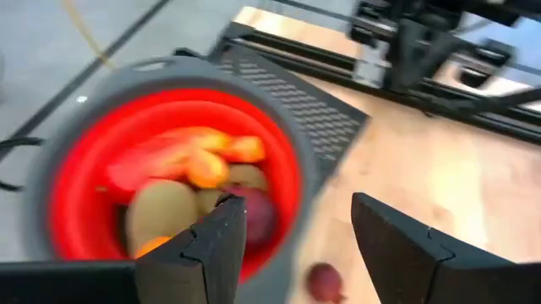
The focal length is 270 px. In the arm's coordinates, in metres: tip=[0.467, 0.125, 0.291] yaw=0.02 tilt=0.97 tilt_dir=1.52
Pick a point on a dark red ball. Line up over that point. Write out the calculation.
Dark red ball: at (257, 210)
Spot straight below the gripper: (278, 253)
Error right in the image ≈ -0.013 m
Error up in the image ≈ 0.026 m
Image right, in the arm's axes = (cos(yaw), sin(yaw)) = (cos(0.02), sin(0.02)) = (1.000, 0.020)
Image up, in the arm's axes = (-sin(yaw), cos(yaw)) = (-0.020, 1.000)
Move = error right · image right + error up · image up = -0.013 · (1.000, 0.020) + 0.026 · (-0.020, 1.000) = (-0.014, 0.026) m
New position = tip + move = (0.467, 0.125) + (-0.014, 0.026) = (0.453, 0.151) m
Length of the move = √((-0.014)² + 0.026²) = 0.030 m
Already lined up (within 0.02 m)? 0.030 ≥ 0.02, so no
